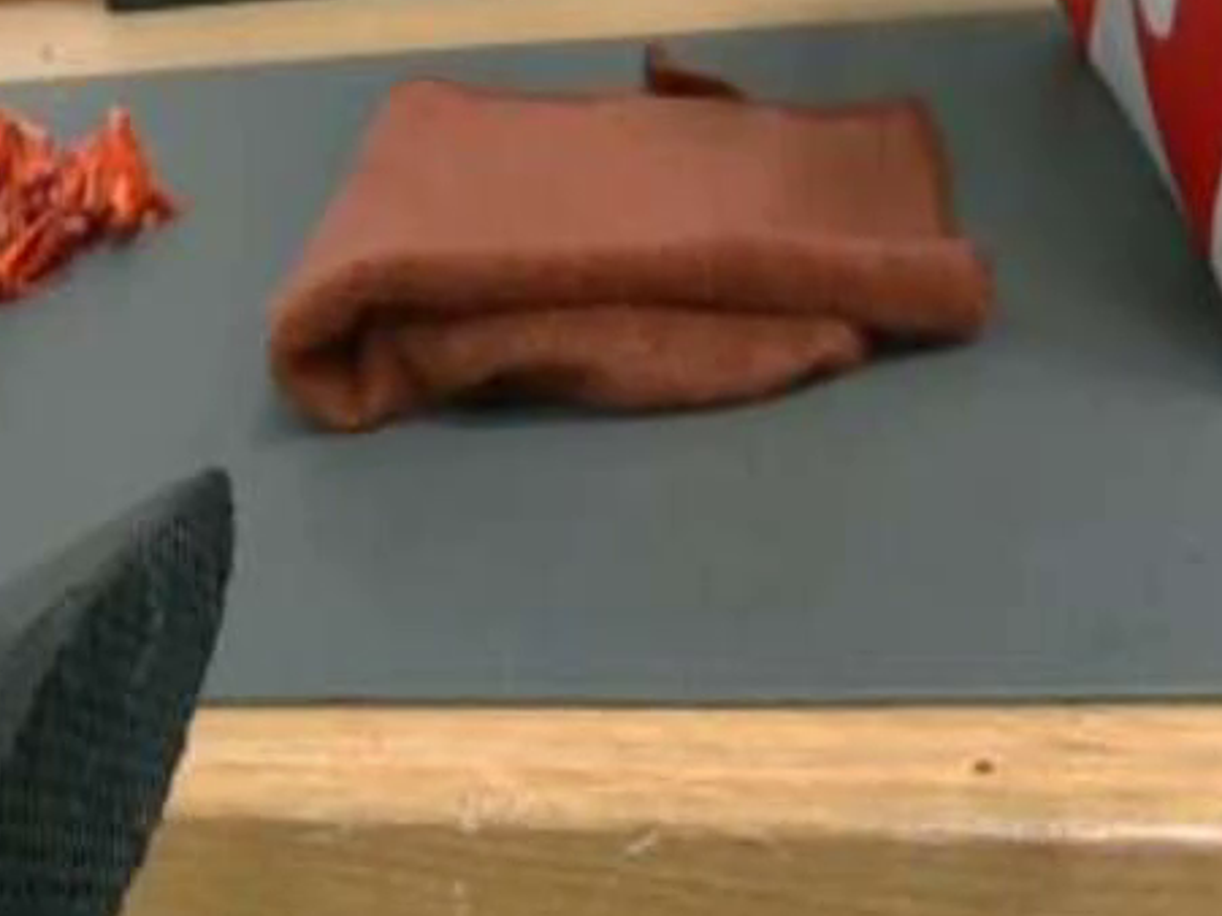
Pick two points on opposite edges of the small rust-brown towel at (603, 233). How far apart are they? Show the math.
Actual size: about 15.7 cm
Opposite edges: (305, 254), (948, 210)
Size in pixels = sqrt((948 - 305)^2 + (254 - 210)^2) = 645 px
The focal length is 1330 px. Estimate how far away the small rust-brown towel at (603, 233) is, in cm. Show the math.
Depth = focal length * actual size / size in pixels = 1330 * 15.7 / 645 = 32.4 cm
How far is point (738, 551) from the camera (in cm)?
24.7
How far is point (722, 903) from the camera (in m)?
0.196
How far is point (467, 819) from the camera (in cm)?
20.0
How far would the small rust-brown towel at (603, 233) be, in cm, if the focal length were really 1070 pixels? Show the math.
Depth = focal length * actual size / size in pixels = 1070 * 15.7 / 645 = 26.0 cm
